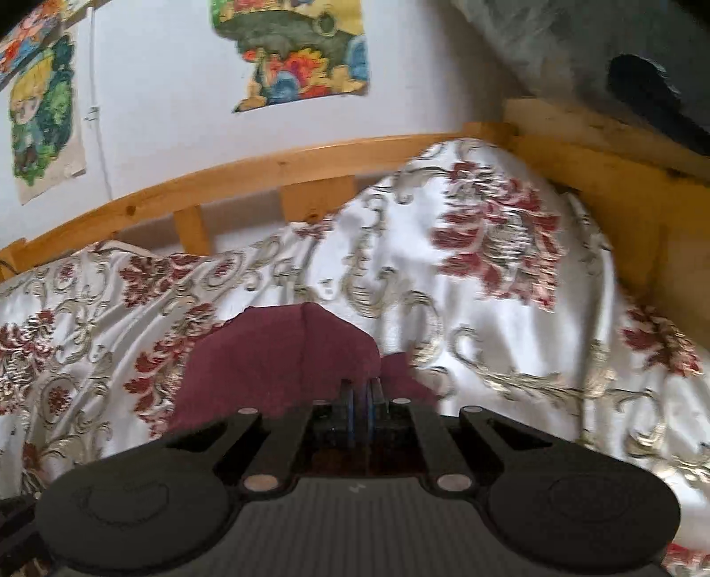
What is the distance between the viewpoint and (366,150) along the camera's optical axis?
1.525 ft

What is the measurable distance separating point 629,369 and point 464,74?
54.4cm

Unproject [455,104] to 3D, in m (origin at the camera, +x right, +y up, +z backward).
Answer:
(0.173, 0.368, -0.492)

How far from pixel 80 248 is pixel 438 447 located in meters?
0.701

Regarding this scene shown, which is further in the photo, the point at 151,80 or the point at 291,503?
the point at 151,80

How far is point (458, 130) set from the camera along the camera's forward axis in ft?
1.692

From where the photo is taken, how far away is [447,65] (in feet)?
1.491

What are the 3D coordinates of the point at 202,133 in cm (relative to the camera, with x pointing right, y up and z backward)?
(-27.6, 31.0, -47.5)

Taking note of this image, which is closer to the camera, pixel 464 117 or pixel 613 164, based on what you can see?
pixel 613 164

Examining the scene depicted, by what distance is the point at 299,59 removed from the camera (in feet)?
1.426

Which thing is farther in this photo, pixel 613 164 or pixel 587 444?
pixel 613 164

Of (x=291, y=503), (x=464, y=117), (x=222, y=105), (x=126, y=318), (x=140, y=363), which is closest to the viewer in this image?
(x=291, y=503)

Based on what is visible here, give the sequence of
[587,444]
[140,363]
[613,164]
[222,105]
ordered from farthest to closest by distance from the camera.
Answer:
[222,105] → [140,363] → [613,164] → [587,444]

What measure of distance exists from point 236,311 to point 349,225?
174 mm

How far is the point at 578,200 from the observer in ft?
1.015

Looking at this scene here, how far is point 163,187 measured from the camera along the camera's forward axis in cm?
45.1

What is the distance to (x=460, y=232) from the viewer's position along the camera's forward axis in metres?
0.311

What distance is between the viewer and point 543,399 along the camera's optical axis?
0.211m

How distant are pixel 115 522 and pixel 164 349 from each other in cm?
35.5

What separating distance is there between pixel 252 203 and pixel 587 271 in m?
0.493

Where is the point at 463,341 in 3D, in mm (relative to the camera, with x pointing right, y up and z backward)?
(84, -26, -256)

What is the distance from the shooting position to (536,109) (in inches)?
14.64

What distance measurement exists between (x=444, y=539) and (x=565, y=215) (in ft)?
1.245
